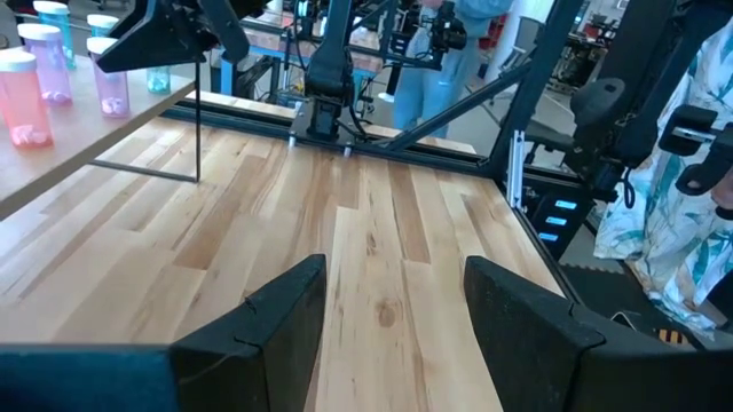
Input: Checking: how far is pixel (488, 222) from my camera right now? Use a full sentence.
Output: The camera is separated from pixel (488, 222) by 24.4 in.
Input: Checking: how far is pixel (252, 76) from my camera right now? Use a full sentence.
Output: The camera is separated from pixel (252, 76) by 87.3 in.
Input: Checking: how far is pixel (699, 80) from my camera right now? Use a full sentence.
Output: The camera is separated from pixel (699, 80) by 76.5 in.
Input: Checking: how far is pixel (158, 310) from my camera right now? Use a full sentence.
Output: The camera is separated from pixel (158, 310) by 13.7 in.
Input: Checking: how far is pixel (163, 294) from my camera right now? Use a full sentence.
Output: The camera is separated from pixel (163, 294) by 14.4 in.
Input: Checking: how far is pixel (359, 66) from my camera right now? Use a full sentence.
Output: The camera is separated from pixel (359, 66) by 66.6 in.
